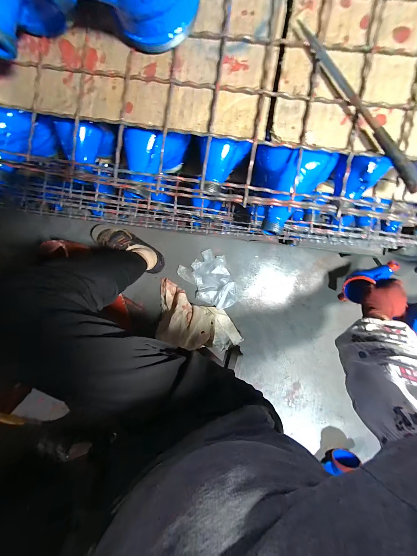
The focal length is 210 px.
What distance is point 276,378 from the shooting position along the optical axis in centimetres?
66.9

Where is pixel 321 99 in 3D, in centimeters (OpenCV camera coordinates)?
(10.3, -16.1, 18.7)

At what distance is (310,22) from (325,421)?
0.894m

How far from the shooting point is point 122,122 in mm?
199

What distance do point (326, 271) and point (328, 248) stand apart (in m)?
0.161

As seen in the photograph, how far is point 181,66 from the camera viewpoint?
19.5 centimetres

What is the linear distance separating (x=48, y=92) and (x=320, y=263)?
27.04 inches

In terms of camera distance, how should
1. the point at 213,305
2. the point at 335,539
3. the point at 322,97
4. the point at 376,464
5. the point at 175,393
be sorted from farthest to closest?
the point at 213,305 > the point at 175,393 > the point at 322,97 > the point at 376,464 > the point at 335,539

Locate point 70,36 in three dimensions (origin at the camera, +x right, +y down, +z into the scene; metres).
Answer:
(-0.131, -0.230, 0.197)

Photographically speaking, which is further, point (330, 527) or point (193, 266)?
point (193, 266)

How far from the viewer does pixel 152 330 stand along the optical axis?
677mm

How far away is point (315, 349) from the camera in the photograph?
661 millimetres

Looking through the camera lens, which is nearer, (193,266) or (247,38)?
(247,38)

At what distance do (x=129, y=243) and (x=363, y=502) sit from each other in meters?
0.614

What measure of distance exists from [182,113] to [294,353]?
687 millimetres

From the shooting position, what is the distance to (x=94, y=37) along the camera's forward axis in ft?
0.646

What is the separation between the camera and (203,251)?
2.146 ft

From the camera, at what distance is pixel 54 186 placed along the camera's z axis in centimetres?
29.5

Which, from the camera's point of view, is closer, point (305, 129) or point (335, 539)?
point (335, 539)

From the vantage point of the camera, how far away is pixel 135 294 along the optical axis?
665 millimetres

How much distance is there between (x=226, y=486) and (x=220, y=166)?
285 millimetres

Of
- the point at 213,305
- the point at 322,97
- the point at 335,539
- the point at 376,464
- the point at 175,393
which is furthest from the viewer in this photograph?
the point at 213,305

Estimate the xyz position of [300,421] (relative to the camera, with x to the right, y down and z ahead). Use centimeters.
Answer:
(30.1, 47.2, 67.9)
